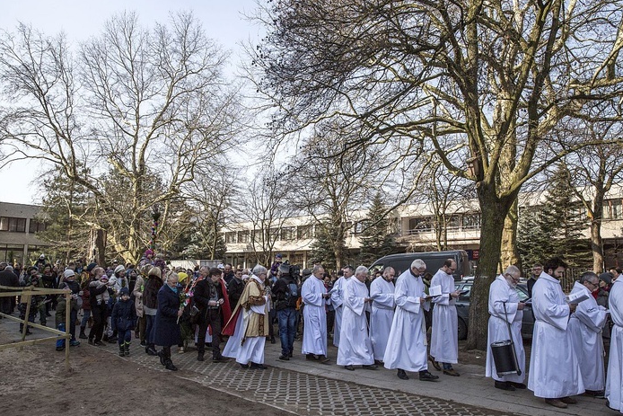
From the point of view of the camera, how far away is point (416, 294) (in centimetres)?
849

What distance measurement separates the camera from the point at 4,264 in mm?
18213

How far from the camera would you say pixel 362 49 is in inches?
344

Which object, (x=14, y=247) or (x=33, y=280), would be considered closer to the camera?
(x=33, y=280)

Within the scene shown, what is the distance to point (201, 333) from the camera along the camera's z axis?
966 centimetres

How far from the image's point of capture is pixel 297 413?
597cm

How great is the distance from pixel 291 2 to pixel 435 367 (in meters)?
7.19

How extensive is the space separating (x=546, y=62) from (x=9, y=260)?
62.6 metres

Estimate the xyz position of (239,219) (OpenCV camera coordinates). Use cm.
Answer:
(-464, 75, 3086)

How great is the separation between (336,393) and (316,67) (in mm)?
5571

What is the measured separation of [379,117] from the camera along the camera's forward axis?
11048 mm

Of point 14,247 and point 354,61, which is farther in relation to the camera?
point 14,247

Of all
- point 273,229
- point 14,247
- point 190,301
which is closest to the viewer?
point 190,301

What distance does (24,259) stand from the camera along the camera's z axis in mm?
56246

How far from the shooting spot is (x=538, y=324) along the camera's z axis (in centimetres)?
667

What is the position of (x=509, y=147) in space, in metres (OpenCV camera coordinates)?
(5.24, -1.59, 12.60)

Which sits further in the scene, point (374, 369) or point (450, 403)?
point (374, 369)

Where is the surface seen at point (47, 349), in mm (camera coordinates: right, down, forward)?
(-5853, 3143, 10684)

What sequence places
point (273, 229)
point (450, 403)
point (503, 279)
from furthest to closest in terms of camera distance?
1. point (273, 229)
2. point (503, 279)
3. point (450, 403)

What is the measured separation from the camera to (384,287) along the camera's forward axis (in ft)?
31.4

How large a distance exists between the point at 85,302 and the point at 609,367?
9.95 m

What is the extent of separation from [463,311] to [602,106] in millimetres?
5965

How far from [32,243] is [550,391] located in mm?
64063
